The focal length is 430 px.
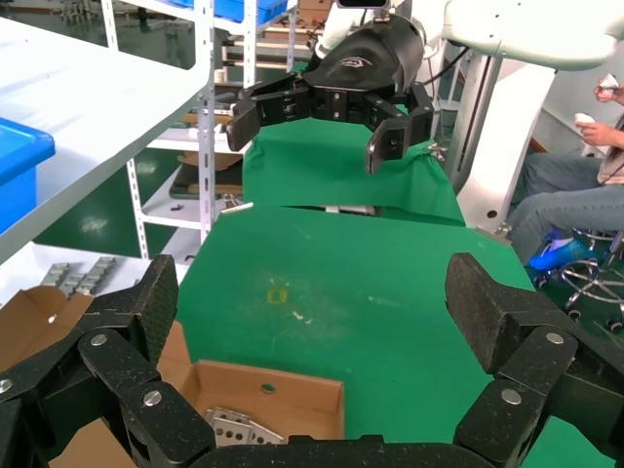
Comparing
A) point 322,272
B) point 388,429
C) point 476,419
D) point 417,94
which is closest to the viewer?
point 476,419

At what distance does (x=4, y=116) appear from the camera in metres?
0.47

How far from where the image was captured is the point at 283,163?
141.8 cm

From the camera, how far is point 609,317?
81.25 inches

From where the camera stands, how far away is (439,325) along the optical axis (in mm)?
678

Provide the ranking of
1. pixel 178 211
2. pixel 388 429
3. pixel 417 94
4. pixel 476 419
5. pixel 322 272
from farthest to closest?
pixel 178 211
pixel 322 272
pixel 388 429
pixel 417 94
pixel 476 419

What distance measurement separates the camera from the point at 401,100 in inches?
13.85

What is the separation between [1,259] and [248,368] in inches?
11.77

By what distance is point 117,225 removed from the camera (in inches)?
83.60

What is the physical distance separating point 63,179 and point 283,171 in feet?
3.51

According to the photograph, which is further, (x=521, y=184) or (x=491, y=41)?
(x=521, y=184)

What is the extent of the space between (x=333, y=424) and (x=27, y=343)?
14.50 inches

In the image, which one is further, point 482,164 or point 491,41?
point 482,164

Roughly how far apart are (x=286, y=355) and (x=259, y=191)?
0.92 meters

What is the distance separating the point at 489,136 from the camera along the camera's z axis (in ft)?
5.93

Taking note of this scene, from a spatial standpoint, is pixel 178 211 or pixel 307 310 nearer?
pixel 307 310

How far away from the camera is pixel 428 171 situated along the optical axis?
4.631ft

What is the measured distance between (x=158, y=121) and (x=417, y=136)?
1.156ft

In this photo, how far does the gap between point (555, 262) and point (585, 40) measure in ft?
6.37

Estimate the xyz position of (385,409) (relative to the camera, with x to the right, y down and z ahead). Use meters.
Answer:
(0.093, 0.224, 0.547)

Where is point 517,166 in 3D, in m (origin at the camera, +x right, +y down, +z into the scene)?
(0.855, -0.284, 1.841)

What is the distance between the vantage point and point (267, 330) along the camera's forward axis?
0.63 m

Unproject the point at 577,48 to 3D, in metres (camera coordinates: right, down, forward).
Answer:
(0.324, -0.228, 0.543)
